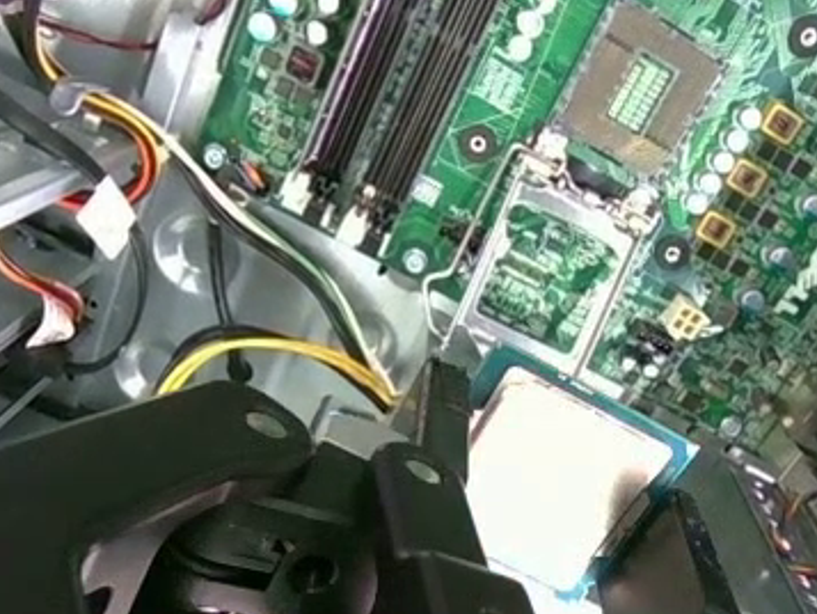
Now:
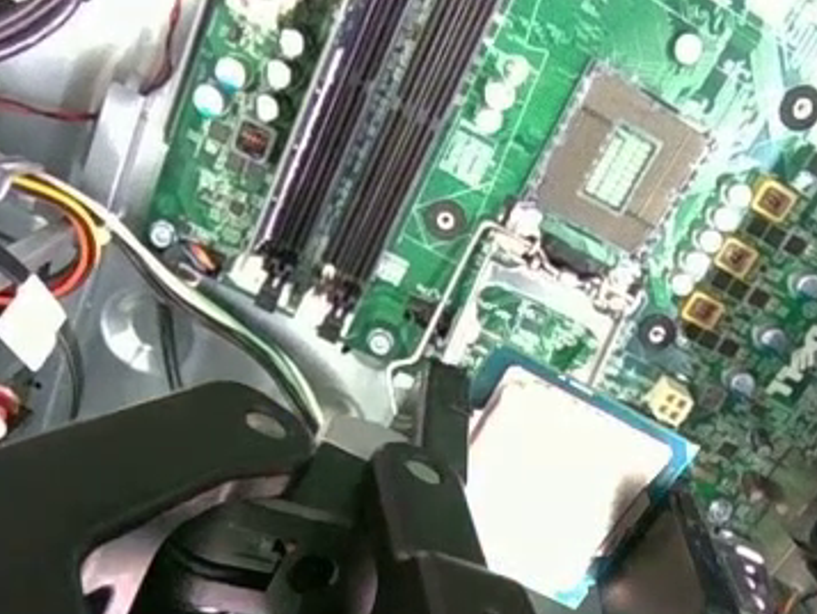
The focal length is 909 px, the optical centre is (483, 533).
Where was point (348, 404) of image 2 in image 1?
[384, 327]
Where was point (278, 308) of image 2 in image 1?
[320, 227]
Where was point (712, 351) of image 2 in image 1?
[724, 271]
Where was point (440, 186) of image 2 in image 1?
[474, 111]
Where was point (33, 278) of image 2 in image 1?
[107, 179]
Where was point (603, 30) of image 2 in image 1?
out of view
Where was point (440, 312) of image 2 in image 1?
[471, 231]
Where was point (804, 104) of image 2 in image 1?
[810, 32]
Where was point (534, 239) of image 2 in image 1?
[559, 161]
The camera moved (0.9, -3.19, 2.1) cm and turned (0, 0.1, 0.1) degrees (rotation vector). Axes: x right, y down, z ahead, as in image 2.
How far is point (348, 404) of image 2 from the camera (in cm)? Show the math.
In image 1: (384, 327)
Lens distortion: small
Corrected for the turn = (384, 327) rotated by (0, -0.1, -0.1) degrees = (382, 327)
Parallax in y = 327 − 404 = -77 px
Pixels from centre = 327 − 533 = -206 px
Depth = (focal length × move down − pixels from centre × move ahead) ÷ parallax = (909 × (-3.19) − (-206) × 2.1) ÷ (-77) = (-2899.71 − (-432.6)) ÷ (-77) = -2467.11 ÷ (-77) = 32.0 cm
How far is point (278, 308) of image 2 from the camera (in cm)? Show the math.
In image 1: (320, 227)
Lens distortion: small
Corrected for the turn = (320, 227) rotated by (0, -0.1, -0.1) degrees = (318, 227)
Parallax in y = 227 − 308 = -81 px
Pixels from centre = 227 − 533 = -306 px
Depth = (focal length × move down − pixels from centre × move ahead) ÷ parallax = (909 × (-3.19) − (-306) × 2.1) ÷ (-81) = (-2899.71 − (-642.6)) ÷ (-81) = -2257.11 ÷ (-81) = 27.9 cm
